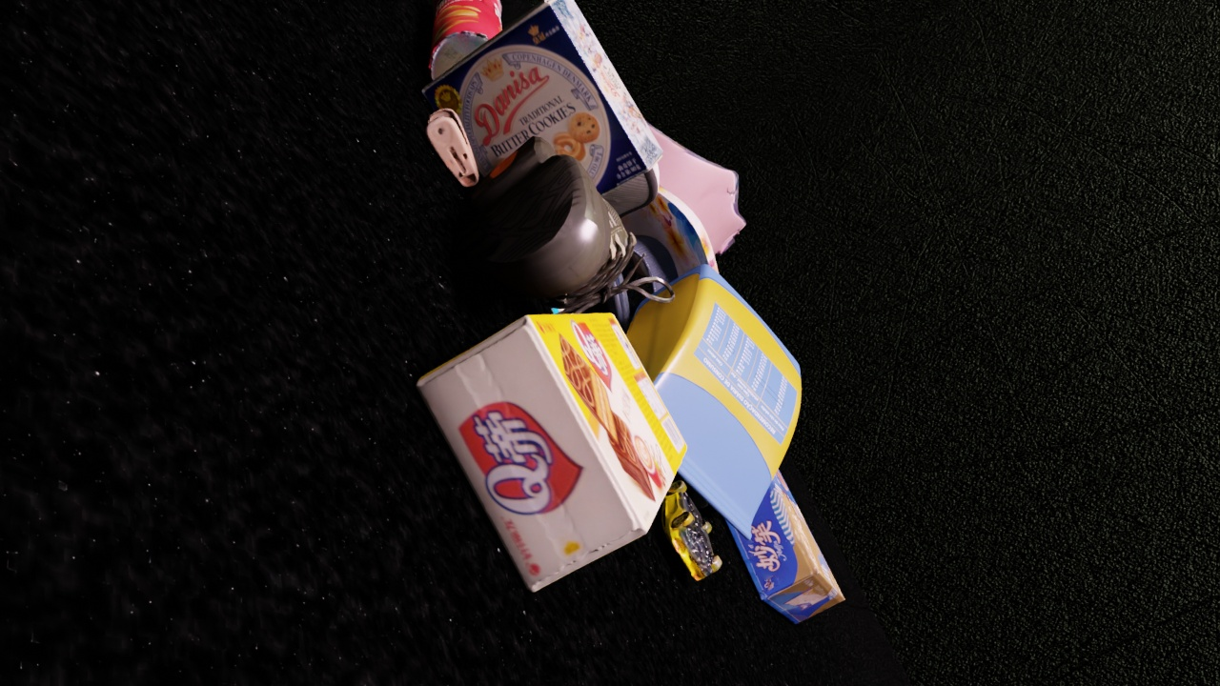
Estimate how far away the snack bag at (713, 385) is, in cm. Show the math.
Edge pixels: (639, 306), (774, 477)
True size across the line of sight ≈ 19.4 cm
Size in the image = sqrt((774 - 639)^2 + (477 - 306)^2) = 218 px
Focal length ≈ 870 px
Depth = focal length * true size / size in the image = 870 * 19.4 / 218 = 77.4 cm
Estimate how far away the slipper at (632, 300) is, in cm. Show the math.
Edge pixels: (607, 307), (666, 248)
True size across the line of sight ≈ 9.2 cm
Size in the image = sqrt((666 - 607)^2 + (307 - 248)^2) = 83 px
Depth = focal length * true size / size in the image = 870 * 9.2 / 83 = 96.4 cm
